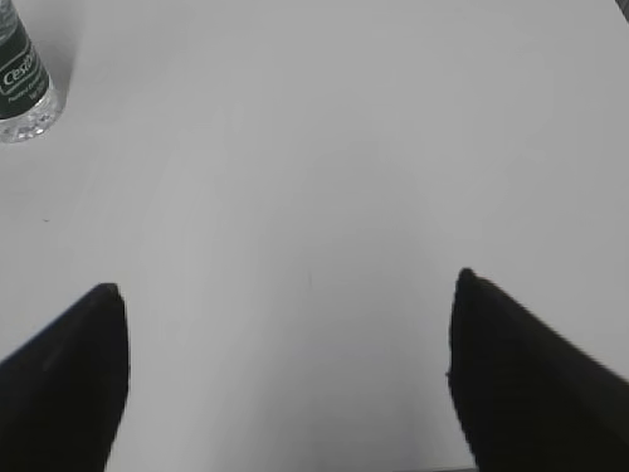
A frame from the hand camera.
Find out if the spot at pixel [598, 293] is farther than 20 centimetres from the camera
yes
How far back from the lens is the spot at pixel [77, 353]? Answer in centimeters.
9.6 centimetres
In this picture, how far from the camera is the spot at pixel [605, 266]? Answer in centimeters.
37.4 centimetres
